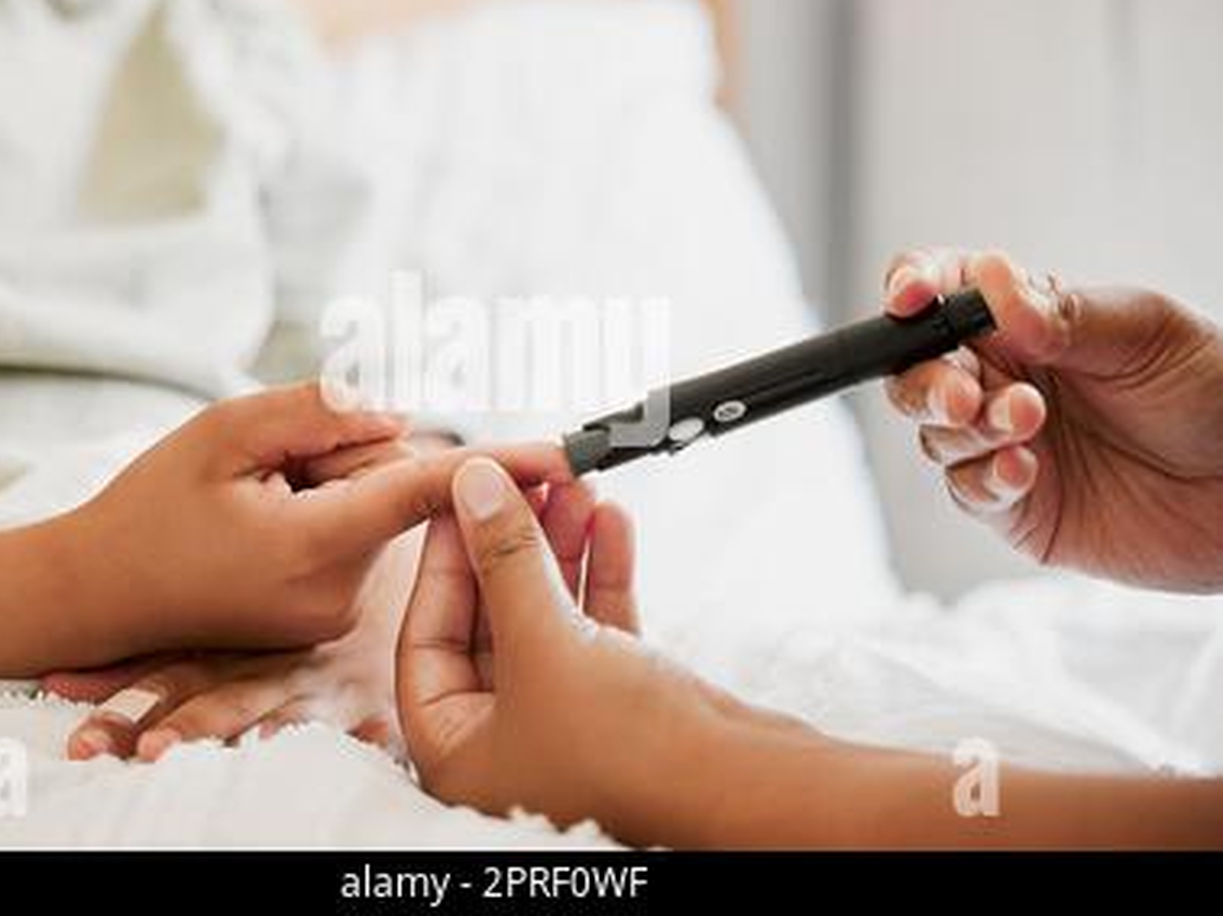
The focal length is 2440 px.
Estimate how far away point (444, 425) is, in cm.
79.2
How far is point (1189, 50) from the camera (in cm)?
106.2
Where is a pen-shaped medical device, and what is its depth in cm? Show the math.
Position in the image: (778, 383)
Edges: (567, 454), (988, 309)
Span in pixels = sqrt((988 - 567)^2 + (454 - 309)^2) = 445 px
Physical span: about 11.2 cm
Distance = focal length * physical span / span in pixels = 2440 * 11.2 / 445 = 61.4 cm
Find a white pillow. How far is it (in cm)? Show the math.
Position in the image: (619, 221)
Edges: (464, 14), (839, 616)
Span in pixels = sqrt((839 - 464)^2 + (616 - 14)^2) = 709 px
Physical span: about 29.1 cm
Distance = focal length * physical span / span in pixels = 2440 * 29.1 / 709 = 100.1 cm
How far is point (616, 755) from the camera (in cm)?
56.3
